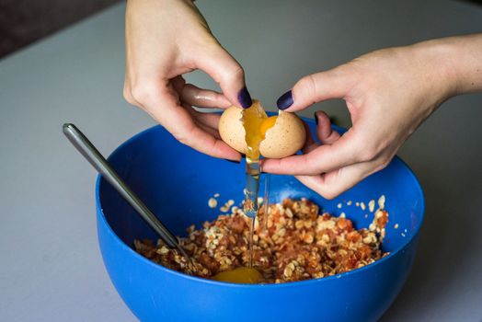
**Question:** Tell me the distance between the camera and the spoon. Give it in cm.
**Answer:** 66.2 centimeters.

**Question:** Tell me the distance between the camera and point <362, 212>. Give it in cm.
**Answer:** 76.6 centimeters.

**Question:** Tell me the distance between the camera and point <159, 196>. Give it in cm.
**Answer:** 77.2 centimeters.

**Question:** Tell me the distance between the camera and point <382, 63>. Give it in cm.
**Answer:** 66.1 centimeters.

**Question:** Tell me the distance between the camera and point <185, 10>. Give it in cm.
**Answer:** 66.6 centimeters.

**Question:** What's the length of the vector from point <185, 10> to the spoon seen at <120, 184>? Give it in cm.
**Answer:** 13.2 centimeters.

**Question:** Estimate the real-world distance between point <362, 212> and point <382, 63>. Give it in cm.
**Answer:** 15.4 centimeters.

